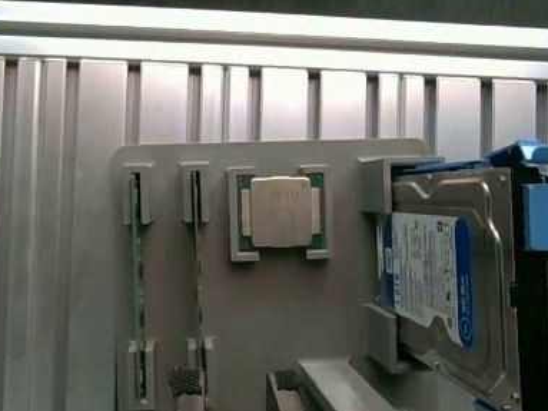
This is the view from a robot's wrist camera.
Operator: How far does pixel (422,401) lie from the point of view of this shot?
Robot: 0.386 metres
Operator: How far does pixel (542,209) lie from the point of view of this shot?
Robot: 0.230 metres
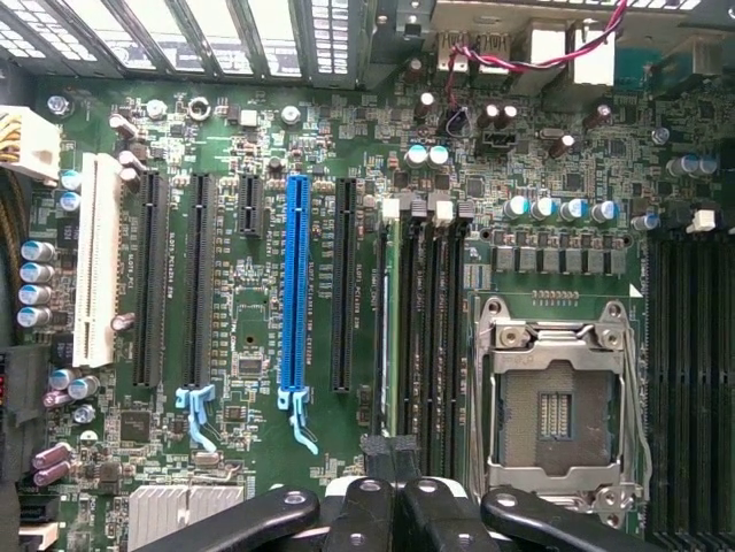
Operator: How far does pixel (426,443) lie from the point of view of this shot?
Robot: 0.196 metres
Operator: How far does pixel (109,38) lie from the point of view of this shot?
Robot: 0.168 metres
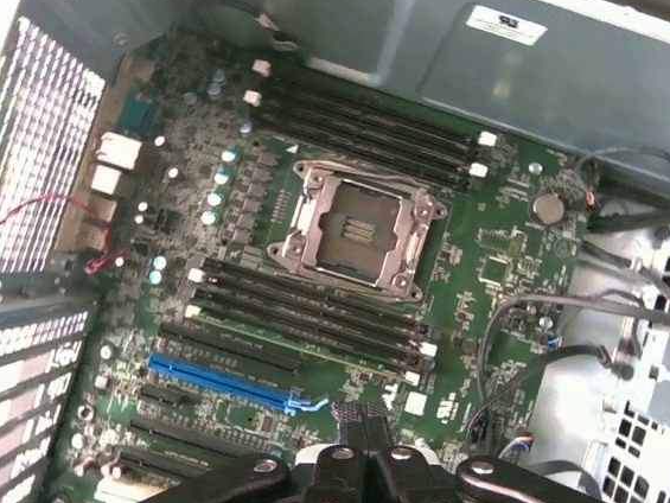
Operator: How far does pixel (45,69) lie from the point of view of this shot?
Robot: 0.212 metres
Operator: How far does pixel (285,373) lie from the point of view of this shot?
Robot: 0.299 metres
